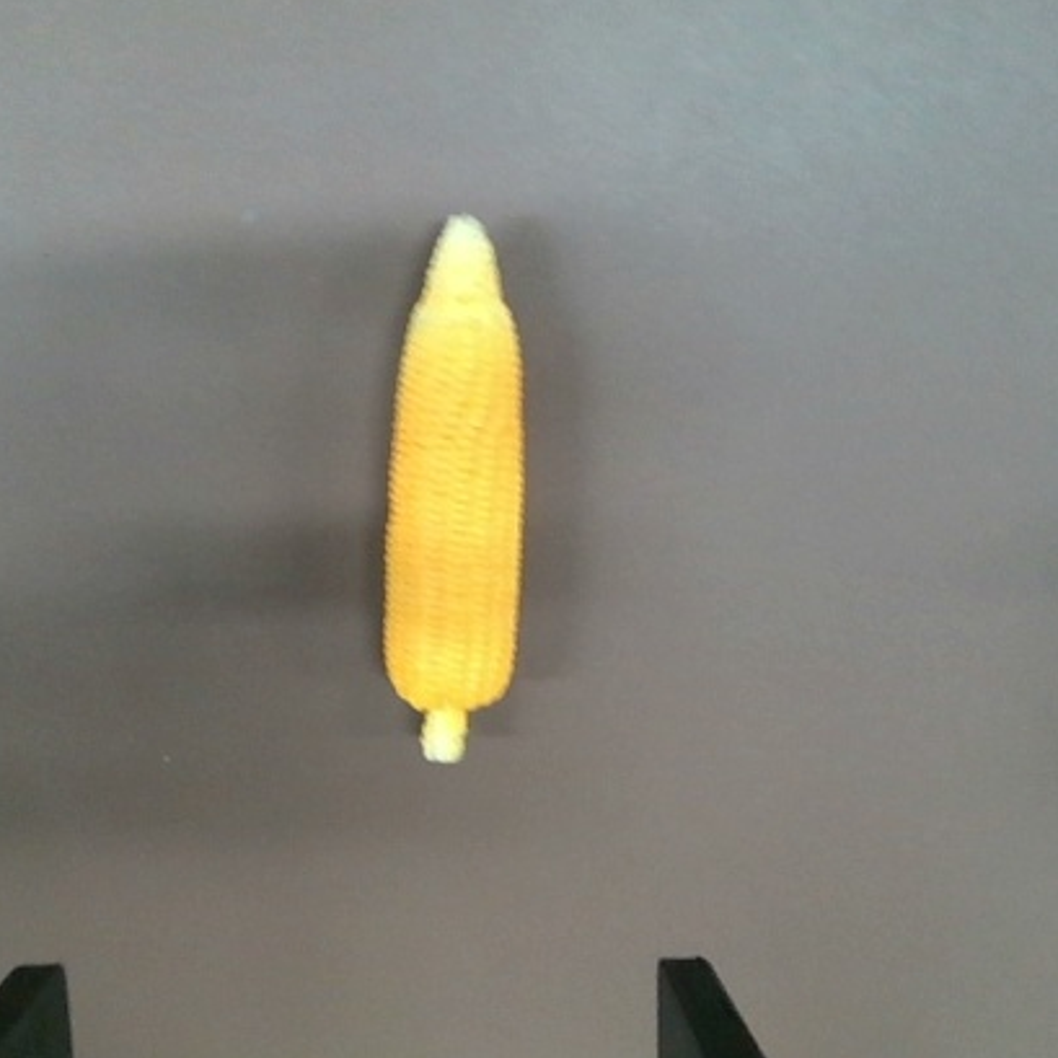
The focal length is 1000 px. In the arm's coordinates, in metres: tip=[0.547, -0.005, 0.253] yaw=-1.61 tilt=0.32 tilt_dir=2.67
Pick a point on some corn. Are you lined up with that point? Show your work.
Corn: pixel (453, 479)
Going straight down, the gripper lands at: (477, 546)
Error right in the picture ≈ -0.009 m
Error up in the picture ≈ 0.024 m
Picture right, in the arm's axes = (cos(yaw), sin(yaw)) = (cos(-1.61), sin(-1.61)) = (-0.039, -0.999)
Picture up, in the arm's axes = (-sin(yaw), cos(yaw)) = (0.999, -0.039)
Move = error right * picture right + error up * picture up = -0.009 * (-0.039, -0.999) + 0.024 * (0.999, -0.039) = (0.024, 0.008) m
Goal = tip + move = (0.547, -0.005) + (0.024, 0.008) = (0.571, 0.003) m
Length of the move = sqrt(0.024^2 + 0.008^2) = 0.025 m
Lined up (within 0.02 m)? 0.025 >= 0.02, so no
